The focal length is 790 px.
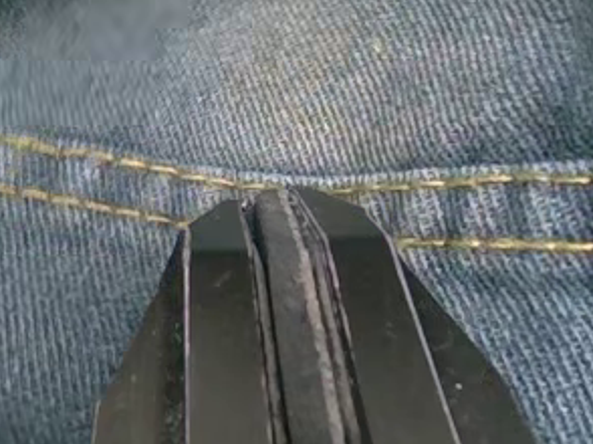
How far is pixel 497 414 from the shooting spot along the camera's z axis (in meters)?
0.065

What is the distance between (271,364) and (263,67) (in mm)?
49

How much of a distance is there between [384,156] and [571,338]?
0.029 meters

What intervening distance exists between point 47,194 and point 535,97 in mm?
61

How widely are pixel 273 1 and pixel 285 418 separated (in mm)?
62

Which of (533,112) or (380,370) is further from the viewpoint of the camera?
(533,112)

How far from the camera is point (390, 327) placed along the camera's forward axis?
70 mm

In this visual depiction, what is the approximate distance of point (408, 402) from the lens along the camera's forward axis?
2.52 inches

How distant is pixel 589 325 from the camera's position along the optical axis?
89 millimetres

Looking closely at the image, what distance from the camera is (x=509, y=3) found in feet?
0.316

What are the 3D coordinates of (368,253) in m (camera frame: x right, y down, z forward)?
(0.007, 0.003, 0.077)

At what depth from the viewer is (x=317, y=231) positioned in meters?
0.080

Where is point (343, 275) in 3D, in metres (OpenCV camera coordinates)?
(0.004, 0.005, 0.074)

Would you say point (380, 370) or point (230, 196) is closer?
point (380, 370)

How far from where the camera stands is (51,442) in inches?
3.79

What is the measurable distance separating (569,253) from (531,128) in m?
0.015

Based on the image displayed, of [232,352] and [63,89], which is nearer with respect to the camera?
[232,352]

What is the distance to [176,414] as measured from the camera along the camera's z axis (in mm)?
62

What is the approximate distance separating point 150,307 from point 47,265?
32mm

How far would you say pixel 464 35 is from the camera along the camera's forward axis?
9.8 centimetres

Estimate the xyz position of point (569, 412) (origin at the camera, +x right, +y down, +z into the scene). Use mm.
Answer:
(29, 20, 89)
